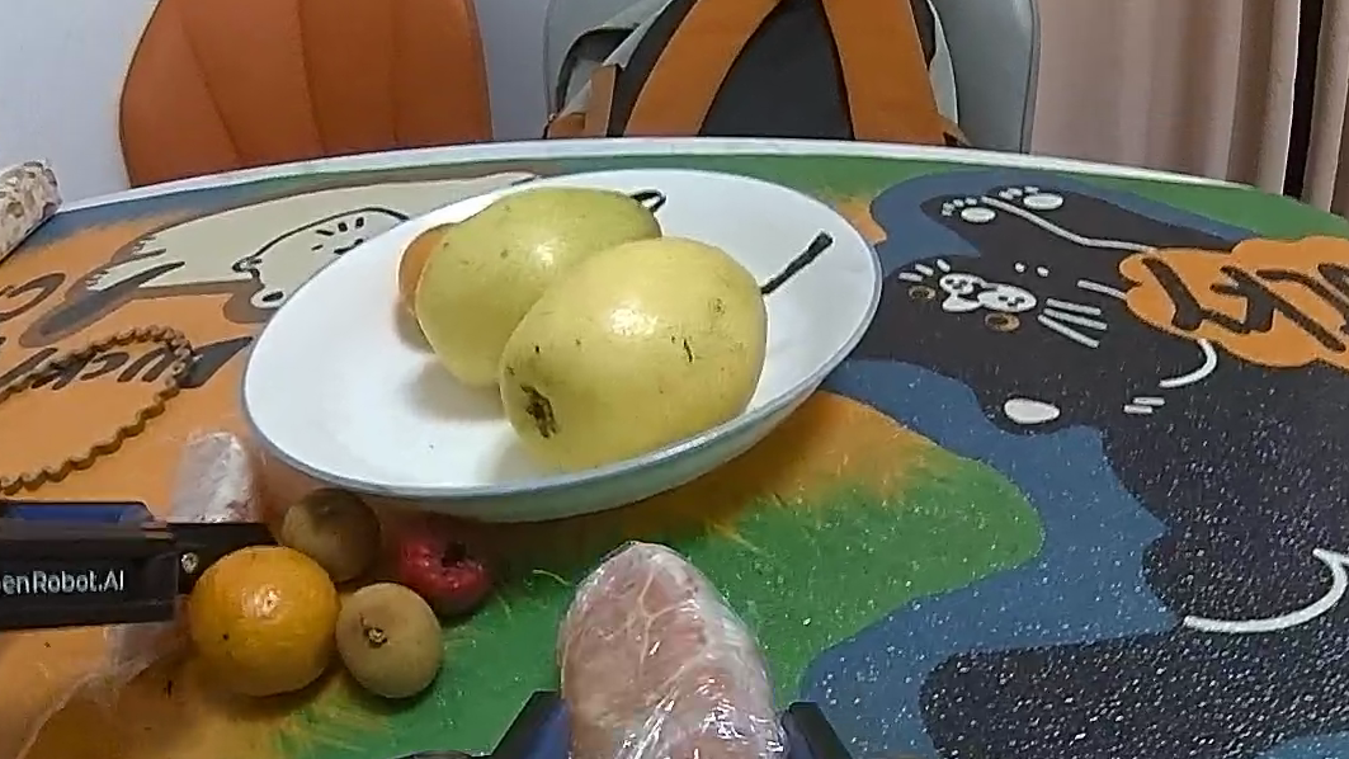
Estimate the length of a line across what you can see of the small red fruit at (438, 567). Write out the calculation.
True size ≈ 2.9 cm
Edges: (402, 521), (471, 610)
Size in the image = sqrt((471 - 402)^2 + (610 - 521)^2) = 113 px
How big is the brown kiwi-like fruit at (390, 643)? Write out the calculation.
True size ≈ 2.8 cm
Edges: (363, 588), (416, 693)
Size in the image = sqrt((416 - 363)^2 + (693 - 588)^2) = 118 px
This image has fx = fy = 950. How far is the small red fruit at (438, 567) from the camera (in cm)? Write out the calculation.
Distance from the camera = focal length * true size / size in the image = 950 * 2.9 / 113 = 24.4 cm
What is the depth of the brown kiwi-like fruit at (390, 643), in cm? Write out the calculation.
Distance from the camera = focal length * true size / size in the image = 950 * 2.8 / 118 = 22.5 cm
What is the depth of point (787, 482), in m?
0.269
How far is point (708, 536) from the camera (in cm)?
25.6
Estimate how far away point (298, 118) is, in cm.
105.8
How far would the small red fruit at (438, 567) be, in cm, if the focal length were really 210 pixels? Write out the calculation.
Distance from the camera = focal length * true size / size in the image = 210 * 2.9 / 113 = 5.4 cm
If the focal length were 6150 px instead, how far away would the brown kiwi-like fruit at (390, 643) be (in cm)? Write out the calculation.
Distance from the camera = focal length * true size / size in the image = 6150 * 2.8 / 118 = 145.9 cm
